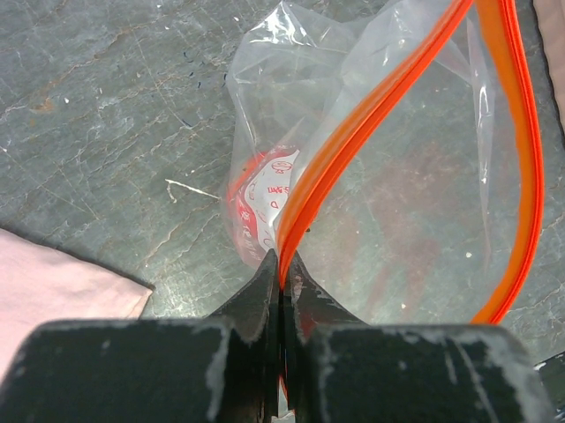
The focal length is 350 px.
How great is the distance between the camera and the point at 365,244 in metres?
0.373

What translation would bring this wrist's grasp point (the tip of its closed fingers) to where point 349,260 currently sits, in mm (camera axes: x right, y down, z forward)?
(68, 34, 220)

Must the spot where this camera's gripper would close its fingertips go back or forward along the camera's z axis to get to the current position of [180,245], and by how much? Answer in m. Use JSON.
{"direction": "forward", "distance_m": 0.193}

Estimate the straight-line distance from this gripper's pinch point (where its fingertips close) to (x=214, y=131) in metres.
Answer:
0.238

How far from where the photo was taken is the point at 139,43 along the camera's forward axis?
1.133ft

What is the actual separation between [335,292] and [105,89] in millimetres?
311

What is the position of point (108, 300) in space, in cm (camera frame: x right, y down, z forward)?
(-16.3, 8.2, 31.1)

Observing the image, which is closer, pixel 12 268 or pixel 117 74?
pixel 12 268

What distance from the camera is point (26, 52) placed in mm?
328

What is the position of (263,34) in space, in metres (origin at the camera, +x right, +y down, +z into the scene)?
(-0.026, -0.188, 0.365)

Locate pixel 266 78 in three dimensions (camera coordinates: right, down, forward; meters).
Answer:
(-0.023, -0.138, 0.360)

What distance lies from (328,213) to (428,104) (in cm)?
17.4

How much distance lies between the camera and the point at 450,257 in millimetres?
388

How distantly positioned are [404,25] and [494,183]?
21.2cm

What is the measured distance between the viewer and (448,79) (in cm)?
39.9

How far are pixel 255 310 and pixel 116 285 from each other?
281 mm

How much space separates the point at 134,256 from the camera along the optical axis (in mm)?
334

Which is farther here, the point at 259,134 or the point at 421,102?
the point at 421,102

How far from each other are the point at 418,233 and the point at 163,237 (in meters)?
0.272

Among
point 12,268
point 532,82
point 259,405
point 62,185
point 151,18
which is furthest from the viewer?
point 532,82

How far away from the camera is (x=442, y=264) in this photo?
38.6 cm

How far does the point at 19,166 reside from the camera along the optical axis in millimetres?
322

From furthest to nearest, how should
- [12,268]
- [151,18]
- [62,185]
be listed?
[151,18] > [62,185] > [12,268]

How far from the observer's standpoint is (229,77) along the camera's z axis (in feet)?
1.175

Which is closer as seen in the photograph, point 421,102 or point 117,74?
point 117,74

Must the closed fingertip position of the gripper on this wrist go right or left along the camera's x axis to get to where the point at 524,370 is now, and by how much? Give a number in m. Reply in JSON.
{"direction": "right", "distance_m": 0.024}

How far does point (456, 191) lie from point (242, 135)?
250 millimetres
